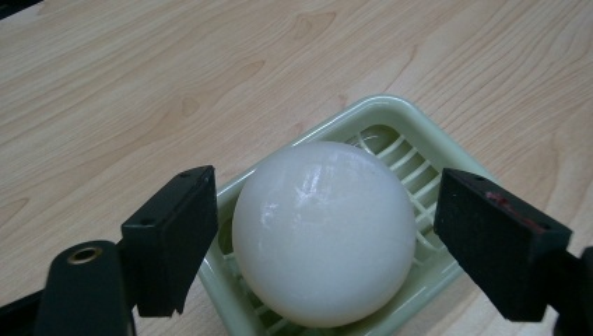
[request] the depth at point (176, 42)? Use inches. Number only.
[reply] 8.6
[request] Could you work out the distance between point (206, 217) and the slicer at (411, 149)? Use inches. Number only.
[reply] 4.1
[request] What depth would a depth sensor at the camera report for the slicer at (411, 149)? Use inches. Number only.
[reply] 5.8
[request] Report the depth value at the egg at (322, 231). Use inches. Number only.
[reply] 3.9
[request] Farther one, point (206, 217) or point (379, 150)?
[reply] point (379, 150)
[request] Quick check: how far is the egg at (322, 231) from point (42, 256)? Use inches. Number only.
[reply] 6.1
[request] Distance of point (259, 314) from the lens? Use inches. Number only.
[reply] 4.6
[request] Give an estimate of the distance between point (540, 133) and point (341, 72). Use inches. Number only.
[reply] 4.7
